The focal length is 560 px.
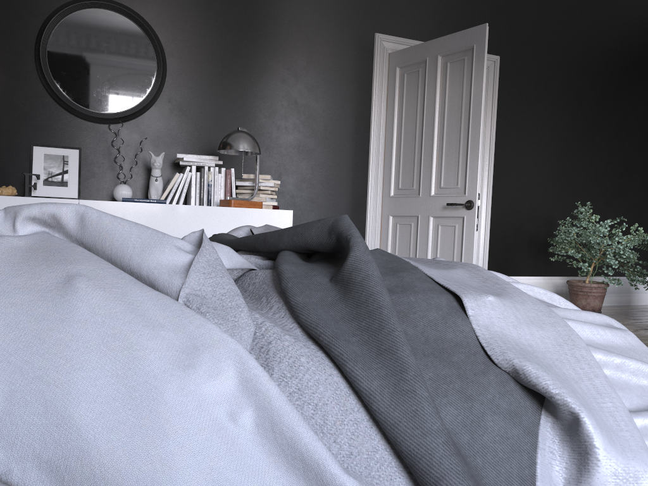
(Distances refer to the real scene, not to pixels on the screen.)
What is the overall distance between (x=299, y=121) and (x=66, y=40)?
1880 millimetres

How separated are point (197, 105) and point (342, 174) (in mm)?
1382

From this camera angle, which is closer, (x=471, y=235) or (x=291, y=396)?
(x=291, y=396)

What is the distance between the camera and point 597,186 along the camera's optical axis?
6.22 metres

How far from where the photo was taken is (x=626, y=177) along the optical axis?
637 cm

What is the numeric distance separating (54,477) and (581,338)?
86 cm

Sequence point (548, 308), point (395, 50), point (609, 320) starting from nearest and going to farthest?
point (548, 308) < point (609, 320) < point (395, 50)

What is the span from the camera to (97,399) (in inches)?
28.3

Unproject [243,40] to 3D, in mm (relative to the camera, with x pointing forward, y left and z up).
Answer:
(4634, 666, 1768)

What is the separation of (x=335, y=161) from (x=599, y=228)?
2.47 m

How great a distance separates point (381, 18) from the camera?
5.09 metres

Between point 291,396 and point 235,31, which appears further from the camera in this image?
point 235,31

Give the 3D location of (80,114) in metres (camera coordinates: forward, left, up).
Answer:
(4.17, 1.81, 1.04)

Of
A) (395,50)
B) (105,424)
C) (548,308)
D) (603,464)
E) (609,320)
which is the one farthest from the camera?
(395,50)

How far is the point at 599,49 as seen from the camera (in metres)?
6.10

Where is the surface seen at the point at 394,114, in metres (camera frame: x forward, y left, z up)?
(5.08, -0.64, 1.26)

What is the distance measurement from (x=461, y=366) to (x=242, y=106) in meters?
4.12

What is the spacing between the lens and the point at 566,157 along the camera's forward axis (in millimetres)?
6022

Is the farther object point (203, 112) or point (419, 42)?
point (419, 42)

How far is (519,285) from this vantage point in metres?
1.31

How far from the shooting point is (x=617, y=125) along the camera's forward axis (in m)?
6.27

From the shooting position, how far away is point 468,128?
445cm

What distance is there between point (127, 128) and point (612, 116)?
16.8 ft
